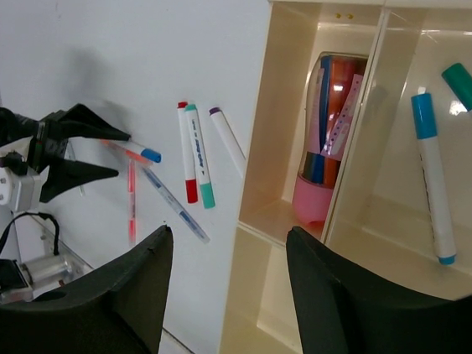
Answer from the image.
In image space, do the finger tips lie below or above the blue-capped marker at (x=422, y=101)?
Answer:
The finger tips appear below the blue-capped marker at (x=422, y=101) in the image.
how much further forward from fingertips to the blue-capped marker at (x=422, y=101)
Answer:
10.5 centimetres forward.
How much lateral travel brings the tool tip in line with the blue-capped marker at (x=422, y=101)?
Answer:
From here, 13.1 centimetres to the right.
